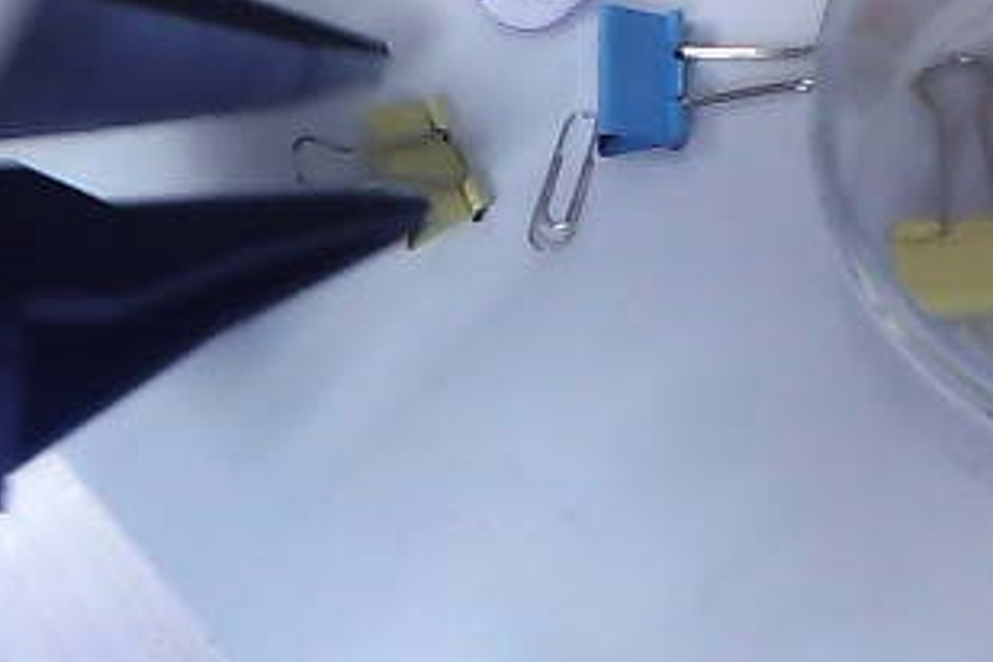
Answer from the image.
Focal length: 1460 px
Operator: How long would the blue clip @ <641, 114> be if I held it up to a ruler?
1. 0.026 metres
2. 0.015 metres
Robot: 1.
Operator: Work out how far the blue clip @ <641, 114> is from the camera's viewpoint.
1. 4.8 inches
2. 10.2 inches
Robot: 2.
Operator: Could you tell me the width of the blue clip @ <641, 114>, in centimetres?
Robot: 1.5 centimetres
